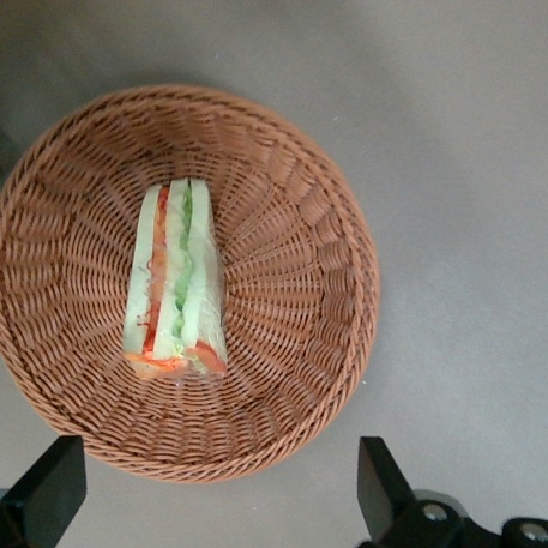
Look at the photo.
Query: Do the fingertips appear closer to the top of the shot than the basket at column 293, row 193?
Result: no
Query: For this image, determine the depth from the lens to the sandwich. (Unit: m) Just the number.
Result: 0.288
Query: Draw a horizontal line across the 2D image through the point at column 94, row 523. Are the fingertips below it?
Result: no
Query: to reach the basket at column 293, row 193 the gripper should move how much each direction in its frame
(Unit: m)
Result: right: 0.038, then up: 0.095, then forward: 0.203
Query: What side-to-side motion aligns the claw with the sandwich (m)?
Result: left: 0.039
